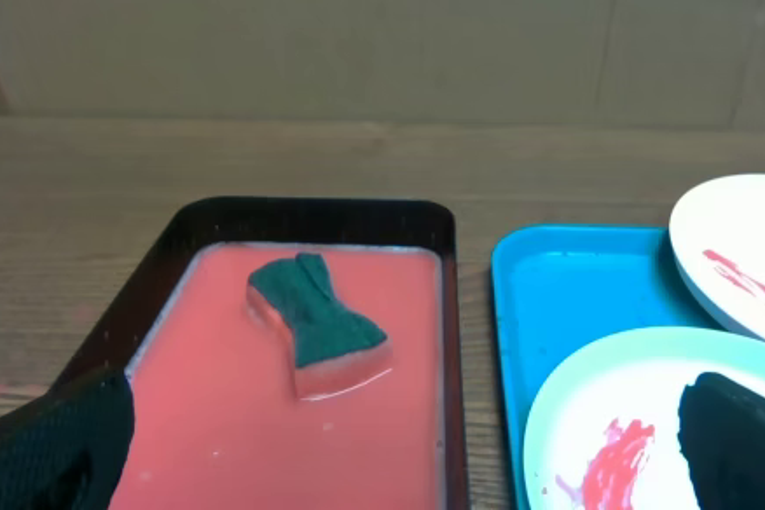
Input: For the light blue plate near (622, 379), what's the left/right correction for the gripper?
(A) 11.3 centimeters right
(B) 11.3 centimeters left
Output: (A)
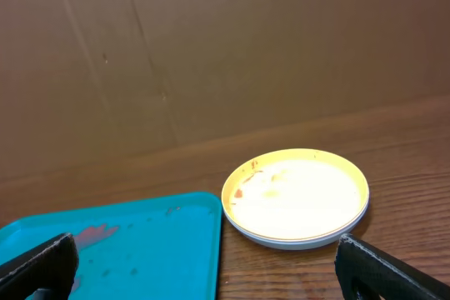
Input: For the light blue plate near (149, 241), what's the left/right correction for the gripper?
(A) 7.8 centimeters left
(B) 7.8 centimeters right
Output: (A)
